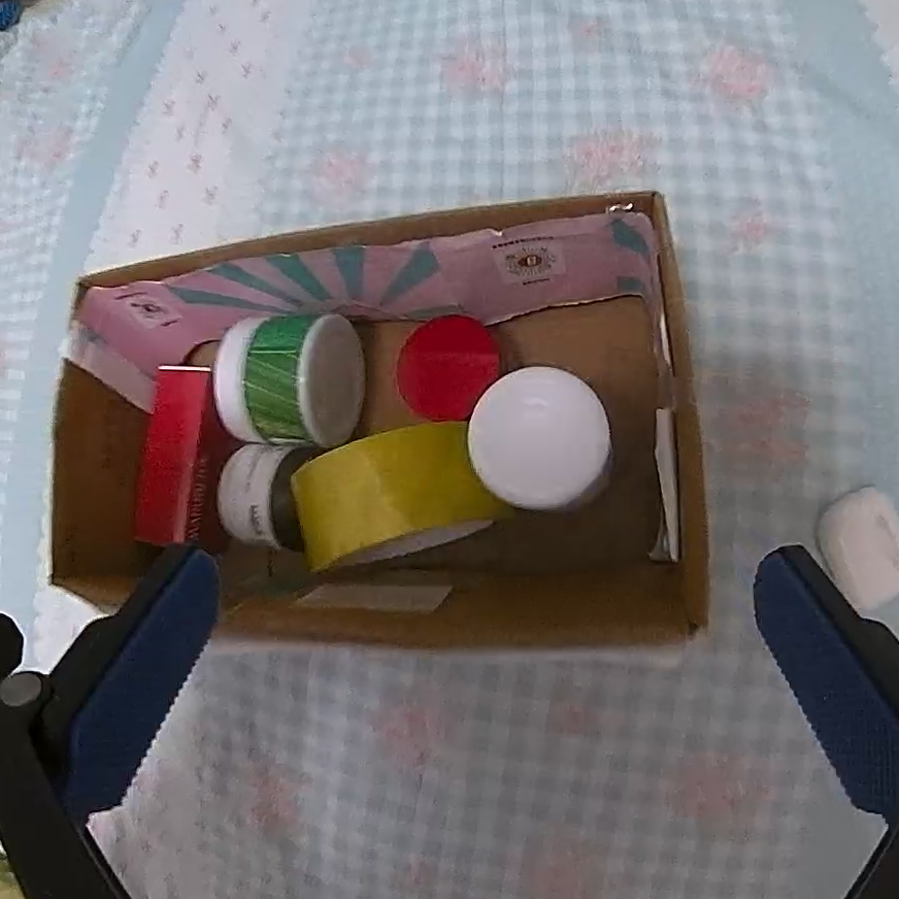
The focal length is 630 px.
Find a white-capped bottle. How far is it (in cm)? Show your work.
Position in the image: (539, 435)
Endpoints: (539, 366), (539, 510)
Apparent size = 510 - 366 = 144 px
True size ≈ 4.8 cm
Distance from the camera = focal length * true size / apparent size = 630 * 4.8 / 144 = 21.0 cm
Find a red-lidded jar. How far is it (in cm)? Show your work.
Position in the image: (447, 368)
Endpoints: (395, 369), (501, 369)
Apparent size = 501 - 395 = 106 px
True size ≈ 5.3 cm
Distance from the camera = focal length * true size / apparent size = 630 * 5.3 / 106 = 31.5 cm
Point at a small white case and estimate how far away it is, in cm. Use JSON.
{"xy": [867, 544], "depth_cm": 25.4}
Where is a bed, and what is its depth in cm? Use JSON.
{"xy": [792, 100], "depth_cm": 31.6}
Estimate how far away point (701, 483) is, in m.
0.22
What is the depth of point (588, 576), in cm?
27.6
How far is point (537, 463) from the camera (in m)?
0.20
